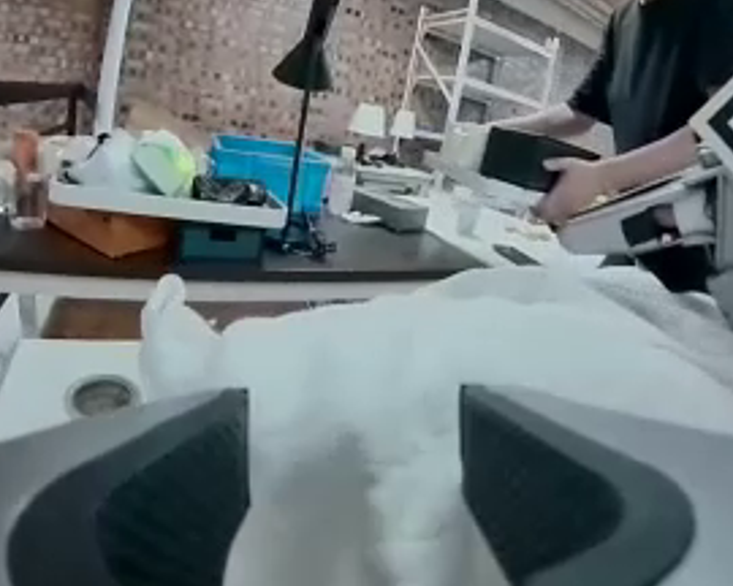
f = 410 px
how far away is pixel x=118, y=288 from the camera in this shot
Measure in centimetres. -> ~60 centimetres
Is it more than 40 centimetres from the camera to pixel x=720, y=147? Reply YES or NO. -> NO
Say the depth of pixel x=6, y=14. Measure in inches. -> ~62 inches
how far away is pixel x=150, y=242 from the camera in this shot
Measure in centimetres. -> ~63 centimetres
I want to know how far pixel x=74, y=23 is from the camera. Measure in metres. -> ~1.79 metres
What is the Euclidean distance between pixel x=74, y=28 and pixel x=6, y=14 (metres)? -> ~0.46 metres
